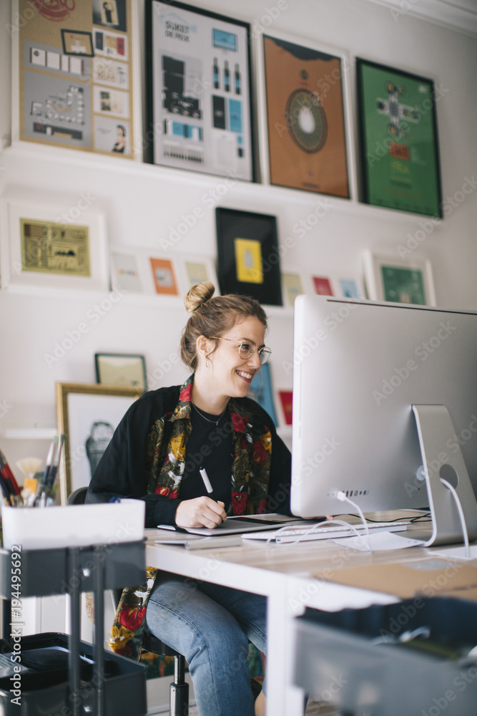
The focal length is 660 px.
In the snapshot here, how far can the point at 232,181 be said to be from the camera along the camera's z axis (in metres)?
2.85

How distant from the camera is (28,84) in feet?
7.98

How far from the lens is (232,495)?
1783 mm

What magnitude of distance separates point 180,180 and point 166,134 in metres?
0.20

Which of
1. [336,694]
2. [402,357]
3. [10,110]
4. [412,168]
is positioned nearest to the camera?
[336,694]

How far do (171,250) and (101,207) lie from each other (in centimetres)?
33

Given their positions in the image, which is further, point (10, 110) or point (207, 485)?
point (10, 110)

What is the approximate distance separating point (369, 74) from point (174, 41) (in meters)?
1.09

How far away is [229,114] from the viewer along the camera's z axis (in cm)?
292

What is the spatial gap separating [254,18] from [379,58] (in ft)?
2.50

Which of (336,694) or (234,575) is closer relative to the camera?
(336,694)

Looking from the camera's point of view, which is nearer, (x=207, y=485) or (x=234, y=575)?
(x=234, y=575)

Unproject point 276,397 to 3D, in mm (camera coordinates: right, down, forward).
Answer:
(166, 174, 2902)

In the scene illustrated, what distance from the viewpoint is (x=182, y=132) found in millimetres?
2781

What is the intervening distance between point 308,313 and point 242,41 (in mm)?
2215

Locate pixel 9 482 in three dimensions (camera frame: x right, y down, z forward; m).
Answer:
(-0.35, 0.19, 1.01)

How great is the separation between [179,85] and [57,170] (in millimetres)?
679

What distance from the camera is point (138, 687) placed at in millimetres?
1022

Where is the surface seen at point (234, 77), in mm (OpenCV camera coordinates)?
(-19, -1245, 2949)

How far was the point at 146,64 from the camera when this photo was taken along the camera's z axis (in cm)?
273

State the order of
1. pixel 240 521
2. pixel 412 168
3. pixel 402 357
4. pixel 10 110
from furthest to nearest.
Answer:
pixel 412 168
pixel 10 110
pixel 240 521
pixel 402 357

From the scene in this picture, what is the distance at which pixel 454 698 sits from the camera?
62cm

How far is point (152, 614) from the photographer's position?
1.39 metres
